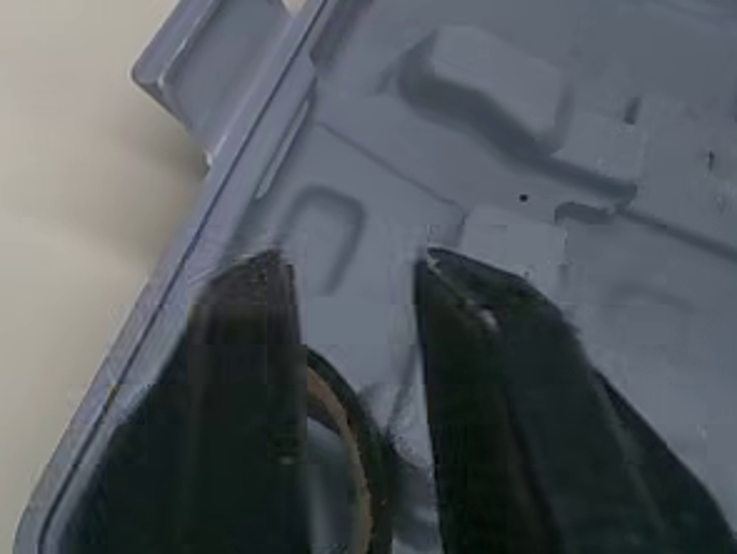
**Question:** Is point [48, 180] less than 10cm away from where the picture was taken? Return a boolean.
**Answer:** False

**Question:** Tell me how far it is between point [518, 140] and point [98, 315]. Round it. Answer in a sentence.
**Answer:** The actual distance between point [518, 140] and point [98, 315] is close to 9cm.

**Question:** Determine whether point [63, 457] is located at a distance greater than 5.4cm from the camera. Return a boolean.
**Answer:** True

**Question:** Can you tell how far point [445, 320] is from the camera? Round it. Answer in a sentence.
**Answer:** Relative to the camera, point [445, 320] sits at a depth of 9cm.

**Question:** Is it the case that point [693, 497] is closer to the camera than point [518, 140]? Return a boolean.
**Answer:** True

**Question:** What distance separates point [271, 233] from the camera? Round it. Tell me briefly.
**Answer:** Point [271, 233] has a depth from the camera of 18cm.

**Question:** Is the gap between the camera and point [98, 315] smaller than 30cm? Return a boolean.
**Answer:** True

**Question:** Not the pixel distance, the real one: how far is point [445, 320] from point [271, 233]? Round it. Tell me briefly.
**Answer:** The estimated distance from point [271, 233] to point [445, 320] is 10cm.

